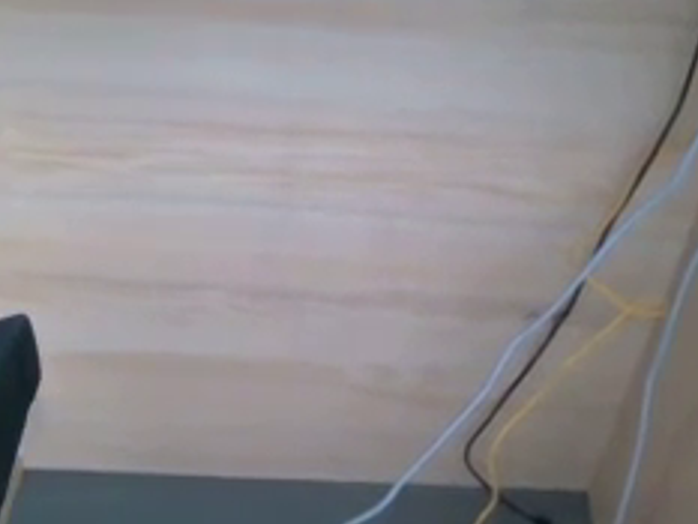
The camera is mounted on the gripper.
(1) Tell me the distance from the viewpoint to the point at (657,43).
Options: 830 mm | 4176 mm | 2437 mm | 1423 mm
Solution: 830 mm
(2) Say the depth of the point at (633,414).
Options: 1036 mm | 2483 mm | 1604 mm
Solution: 1036 mm
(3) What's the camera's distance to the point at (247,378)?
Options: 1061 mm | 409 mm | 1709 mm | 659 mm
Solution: 1061 mm
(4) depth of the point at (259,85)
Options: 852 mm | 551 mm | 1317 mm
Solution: 852 mm
